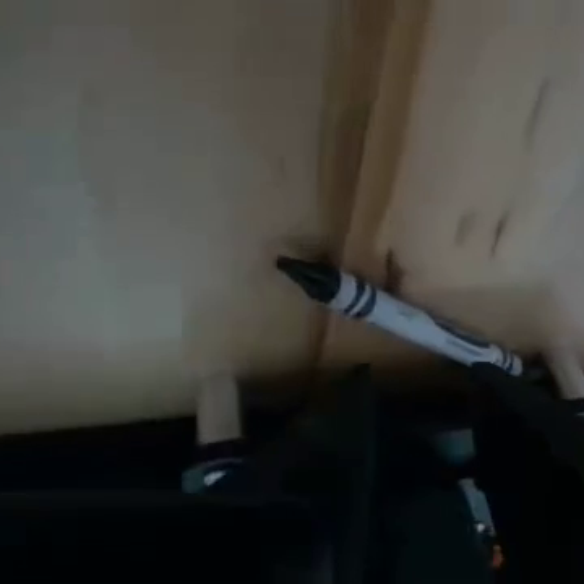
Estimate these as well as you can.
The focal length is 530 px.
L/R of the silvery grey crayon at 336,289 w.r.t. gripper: Left
